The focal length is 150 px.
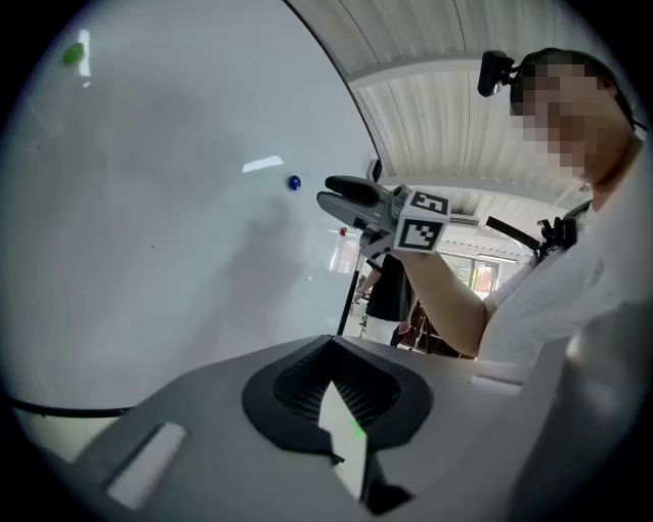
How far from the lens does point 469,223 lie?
88.18 inches

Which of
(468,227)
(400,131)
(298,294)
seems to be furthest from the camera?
(468,227)

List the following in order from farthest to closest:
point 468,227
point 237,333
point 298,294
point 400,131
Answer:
point 468,227
point 400,131
point 298,294
point 237,333

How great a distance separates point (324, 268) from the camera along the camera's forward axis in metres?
0.491

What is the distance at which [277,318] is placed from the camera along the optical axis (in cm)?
36.0

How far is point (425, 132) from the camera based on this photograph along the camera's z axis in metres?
1.249

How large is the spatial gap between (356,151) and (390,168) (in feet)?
7.082

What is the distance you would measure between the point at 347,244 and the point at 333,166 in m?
0.279

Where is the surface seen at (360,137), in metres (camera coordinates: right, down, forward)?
(0.132, -0.479, 0.497)

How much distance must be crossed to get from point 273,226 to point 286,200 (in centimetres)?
6.4

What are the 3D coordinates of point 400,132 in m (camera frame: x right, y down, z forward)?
(0.874, -1.524, 1.405)

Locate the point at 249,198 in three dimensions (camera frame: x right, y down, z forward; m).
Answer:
(-0.133, -0.108, 0.239)

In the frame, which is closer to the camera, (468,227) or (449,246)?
(468,227)

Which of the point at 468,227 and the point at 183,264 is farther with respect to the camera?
the point at 468,227

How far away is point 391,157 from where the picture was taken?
1886 millimetres

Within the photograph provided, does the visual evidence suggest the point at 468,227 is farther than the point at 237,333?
Yes

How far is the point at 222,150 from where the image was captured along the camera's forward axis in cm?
17.7

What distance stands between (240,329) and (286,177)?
324 mm

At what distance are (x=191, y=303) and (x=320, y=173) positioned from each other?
399mm

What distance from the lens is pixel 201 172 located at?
0.162 m

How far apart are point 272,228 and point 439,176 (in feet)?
8.591

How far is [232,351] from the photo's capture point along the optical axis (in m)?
0.265

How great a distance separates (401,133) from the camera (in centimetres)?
141.2
